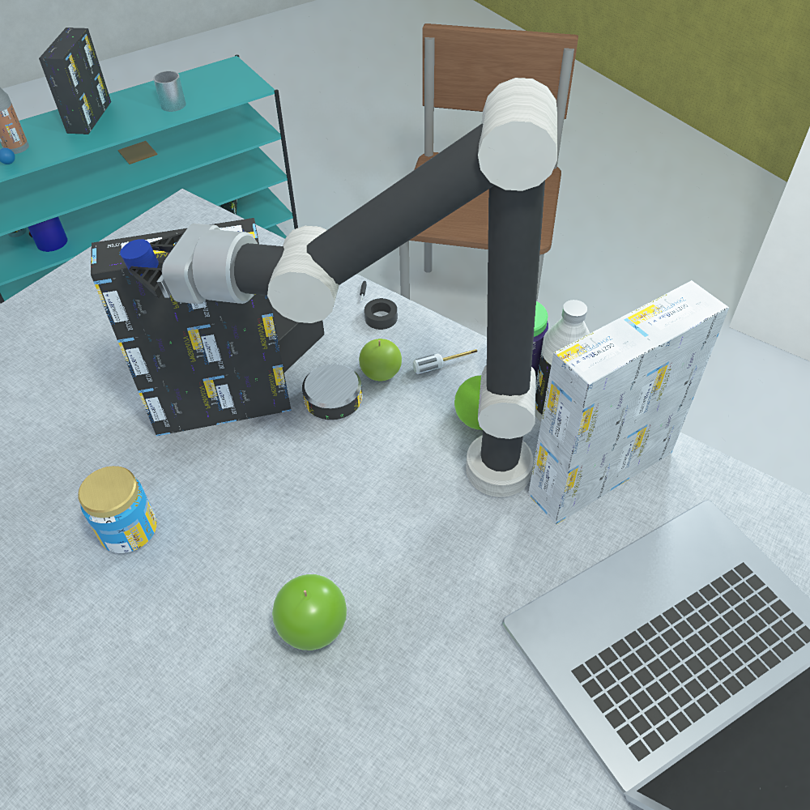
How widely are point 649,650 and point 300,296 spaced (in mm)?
548

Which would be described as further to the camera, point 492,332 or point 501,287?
point 492,332

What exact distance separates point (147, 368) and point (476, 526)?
469mm

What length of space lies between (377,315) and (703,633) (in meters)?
0.671

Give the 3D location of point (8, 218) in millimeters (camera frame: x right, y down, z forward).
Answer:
(-1045, -492, 2088)

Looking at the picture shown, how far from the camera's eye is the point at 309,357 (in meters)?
1.215

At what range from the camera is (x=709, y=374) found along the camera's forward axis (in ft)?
8.050

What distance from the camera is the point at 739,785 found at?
2.363ft

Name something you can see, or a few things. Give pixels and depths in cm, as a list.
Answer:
- screwdriver (434,362): 117.7 cm

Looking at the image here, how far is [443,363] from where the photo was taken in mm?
1185

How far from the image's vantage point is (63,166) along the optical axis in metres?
2.244

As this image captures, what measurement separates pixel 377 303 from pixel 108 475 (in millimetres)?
505

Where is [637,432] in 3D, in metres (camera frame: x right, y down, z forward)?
(0.283, 0.033, 0.965)

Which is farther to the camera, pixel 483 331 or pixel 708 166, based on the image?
pixel 708 166

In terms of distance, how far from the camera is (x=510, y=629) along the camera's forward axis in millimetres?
909

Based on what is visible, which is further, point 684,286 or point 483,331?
point 483,331

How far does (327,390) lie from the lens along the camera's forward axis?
112.4cm

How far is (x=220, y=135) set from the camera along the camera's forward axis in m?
2.338
